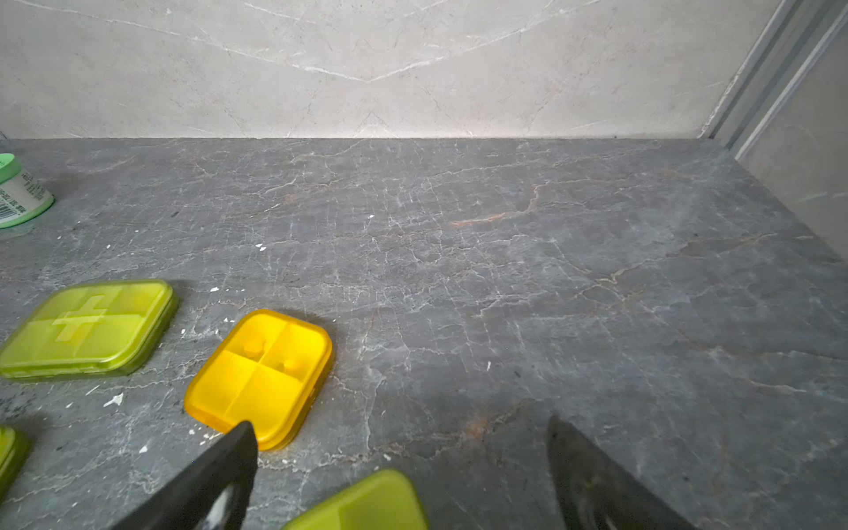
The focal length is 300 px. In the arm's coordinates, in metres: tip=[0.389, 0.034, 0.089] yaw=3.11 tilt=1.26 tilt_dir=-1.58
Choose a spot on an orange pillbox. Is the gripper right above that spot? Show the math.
Orange pillbox: pixel (261, 376)
Going straight down, the gripper lands at: (420, 493)
Error right in the image ≈ -0.095 m
Error up in the image ≈ 0.051 m
Image right, in the arm's axes = (cos(yaw), sin(yaw)) = (cos(3.11), sin(3.11)) = (-1.000, 0.032)
Image up, in the arm's axes = (-sin(yaw), cos(yaw)) = (-0.032, -1.000)
Move = error right × image right + error up × image up = -0.095 × (-1.000, 0.032) + 0.051 × (-0.032, -1.000) = (0.093, -0.054) m
Goal = tip + move = (0.389, 0.034) + (0.093, -0.054) = (0.482, -0.020) m
Distance to move = √(0.093² + (-0.054)²) = 0.108 m
Lined up (within 0.02 m)? 0.108 ≥ 0.02, so no
